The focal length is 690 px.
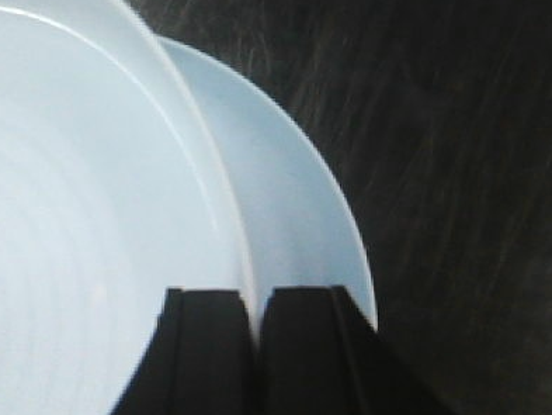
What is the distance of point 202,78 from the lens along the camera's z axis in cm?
22.7

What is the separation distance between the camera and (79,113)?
14.8cm

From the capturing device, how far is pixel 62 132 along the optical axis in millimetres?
150

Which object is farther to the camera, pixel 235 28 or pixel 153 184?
pixel 235 28

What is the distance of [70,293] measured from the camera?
15.0 cm

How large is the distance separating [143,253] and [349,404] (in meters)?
0.069

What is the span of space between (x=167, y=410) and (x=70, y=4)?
90mm

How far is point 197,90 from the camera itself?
0.743 ft

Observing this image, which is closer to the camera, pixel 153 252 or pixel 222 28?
pixel 153 252

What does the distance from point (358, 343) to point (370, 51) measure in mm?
151

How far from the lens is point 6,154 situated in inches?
6.05

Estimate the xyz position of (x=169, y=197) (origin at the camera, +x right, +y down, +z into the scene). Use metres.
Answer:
(-0.022, -0.002, 0.144)

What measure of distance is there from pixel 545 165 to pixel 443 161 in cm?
3.1

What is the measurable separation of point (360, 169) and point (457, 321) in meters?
0.054

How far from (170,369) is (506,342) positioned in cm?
14.5

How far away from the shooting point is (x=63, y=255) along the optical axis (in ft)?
0.494

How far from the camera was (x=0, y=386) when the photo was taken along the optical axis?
0.152m

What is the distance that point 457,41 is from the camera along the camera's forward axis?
0.230 metres

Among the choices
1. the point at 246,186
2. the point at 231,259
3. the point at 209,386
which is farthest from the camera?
the point at 246,186

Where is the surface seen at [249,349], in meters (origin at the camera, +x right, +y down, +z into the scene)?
(-0.004, 0.020, 0.099)

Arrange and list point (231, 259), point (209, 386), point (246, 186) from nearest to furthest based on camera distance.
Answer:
point (209, 386) < point (231, 259) < point (246, 186)

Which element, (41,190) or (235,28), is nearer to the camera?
(41,190)

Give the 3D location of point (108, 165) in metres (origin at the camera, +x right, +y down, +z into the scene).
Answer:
(-0.036, -0.009, 0.147)
